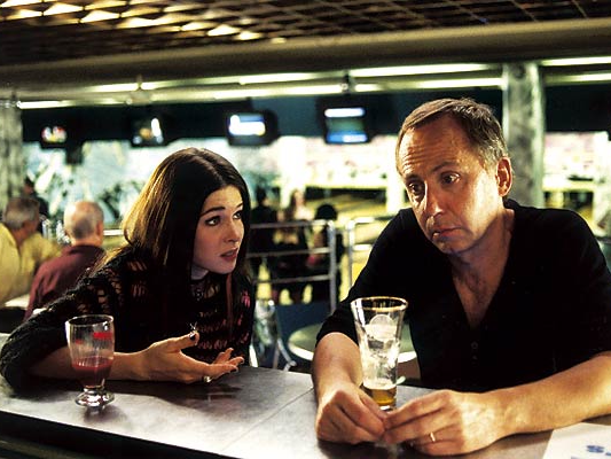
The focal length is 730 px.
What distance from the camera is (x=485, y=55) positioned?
18.8 ft

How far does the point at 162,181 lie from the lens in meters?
2.15

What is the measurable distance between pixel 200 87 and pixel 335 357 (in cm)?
723

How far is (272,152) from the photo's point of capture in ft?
47.2

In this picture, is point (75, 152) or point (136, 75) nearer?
point (136, 75)

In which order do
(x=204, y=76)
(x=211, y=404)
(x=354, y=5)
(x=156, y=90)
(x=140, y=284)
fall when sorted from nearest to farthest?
(x=211, y=404) → (x=140, y=284) → (x=354, y=5) → (x=204, y=76) → (x=156, y=90)

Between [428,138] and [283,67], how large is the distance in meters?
4.85

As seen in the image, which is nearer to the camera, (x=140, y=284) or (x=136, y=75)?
(x=140, y=284)

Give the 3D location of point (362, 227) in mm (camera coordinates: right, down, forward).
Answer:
(1272, -38, 16134)

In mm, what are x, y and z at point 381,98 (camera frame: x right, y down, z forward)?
(965, -1674, 9276)

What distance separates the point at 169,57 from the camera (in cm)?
686

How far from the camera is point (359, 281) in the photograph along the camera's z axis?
2.07 m

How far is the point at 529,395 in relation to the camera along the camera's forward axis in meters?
1.37

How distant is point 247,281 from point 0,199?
8218 millimetres

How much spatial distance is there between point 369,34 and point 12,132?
233 inches

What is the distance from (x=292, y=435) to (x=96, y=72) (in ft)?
21.9

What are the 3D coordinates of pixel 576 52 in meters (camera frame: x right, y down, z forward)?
(2.04, -1.33, 5.47)

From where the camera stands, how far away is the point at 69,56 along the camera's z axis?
295 inches

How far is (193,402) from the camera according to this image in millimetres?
1540

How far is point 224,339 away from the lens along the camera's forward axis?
219 cm

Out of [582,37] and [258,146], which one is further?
[258,146]

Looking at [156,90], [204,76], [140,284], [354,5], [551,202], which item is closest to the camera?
[140,284]

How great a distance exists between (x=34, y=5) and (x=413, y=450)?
4.79 m
